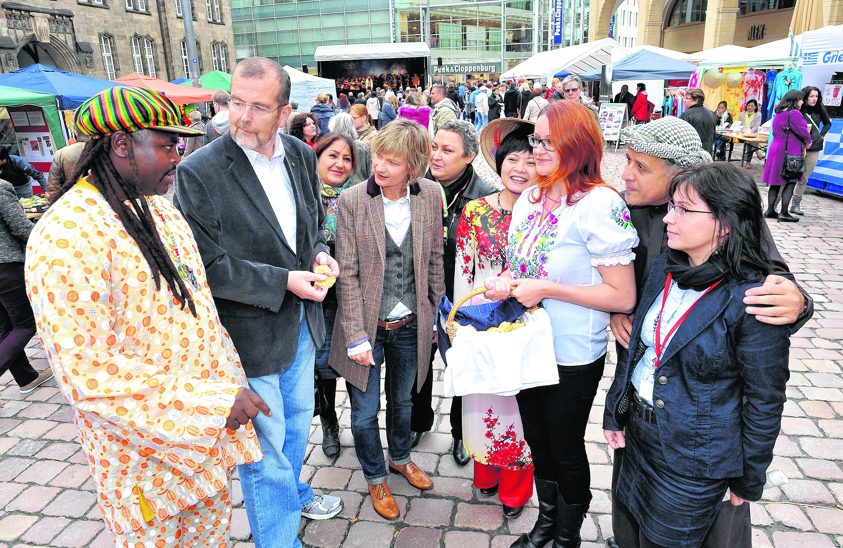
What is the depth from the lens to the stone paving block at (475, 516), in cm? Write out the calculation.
Opposite edges: (455, 516), (503, 520)
True size parallel to the image plane ≈ 26.5 cm
Size in pixels = √((503 - 455)² + (520 - 516)²) = 48 px
Focal length ≈ 510 px
Depth = focal length × true size / size in pixels = 510 × 26.5 / 48 = 281.6 cm
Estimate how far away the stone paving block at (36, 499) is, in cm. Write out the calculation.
Opposite edges: (5, 508), (59, 489)
True size parallel to the image plane ≈ 34.3 cm
Size in pixels = √((59 - 5)² + (508 - 489)²) = 57 px
Depth = focal length × true size / size in pixels = 510 × 34.3 / 57 = 306.9 cm
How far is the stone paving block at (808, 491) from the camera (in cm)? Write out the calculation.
Opposite edges: (780, 486), (835, 502)
True size parallel to the image plane ≈ 31.9 cm
Size in pixels = √((835 - 780)² + (502 - 486)²) = 57 px
Depth = focal length × true size / size in pixels = 510 × 31.9 / 57 = 285.4 cm
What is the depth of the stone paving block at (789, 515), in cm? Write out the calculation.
Opposite edges: (765, 508), (809, 521)
True size parallel to the image plane ≈ 24.2 cm
Size in pixels = √((809 - 765)² + (521 - 508)²) = 46 px
Depth = focal length × true size / size in pixels = 510 × 24.2 / 46 = 268.3 cm
